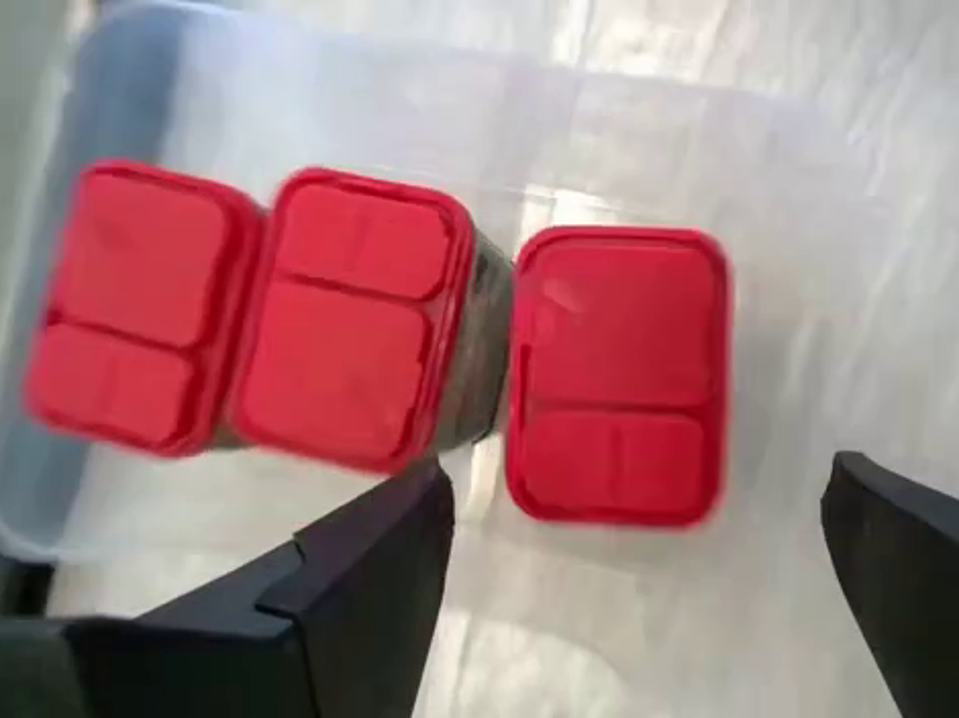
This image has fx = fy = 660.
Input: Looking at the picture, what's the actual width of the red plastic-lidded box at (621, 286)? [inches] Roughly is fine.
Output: 2 inches
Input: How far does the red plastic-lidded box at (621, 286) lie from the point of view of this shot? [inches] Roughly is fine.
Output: 6 inches
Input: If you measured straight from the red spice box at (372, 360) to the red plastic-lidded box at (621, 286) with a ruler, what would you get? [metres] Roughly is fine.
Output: 0.06 metres
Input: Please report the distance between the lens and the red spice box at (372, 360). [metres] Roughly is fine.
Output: 0.14 metres
